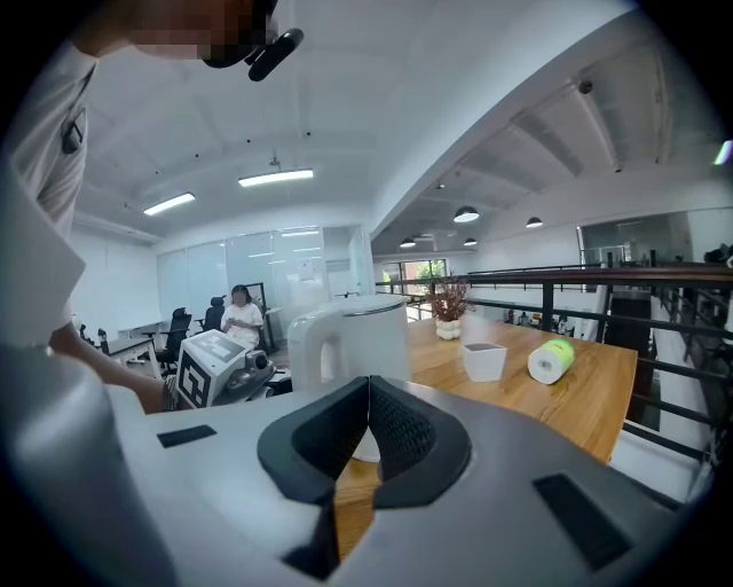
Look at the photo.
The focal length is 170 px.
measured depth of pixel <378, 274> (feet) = 19.2
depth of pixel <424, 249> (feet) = 19.3
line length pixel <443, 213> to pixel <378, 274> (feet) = 10.7
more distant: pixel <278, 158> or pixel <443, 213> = pixel <443, 213>
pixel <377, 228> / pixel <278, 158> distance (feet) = 7.8
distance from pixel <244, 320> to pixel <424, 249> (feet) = 18.6
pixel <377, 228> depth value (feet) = 11.4
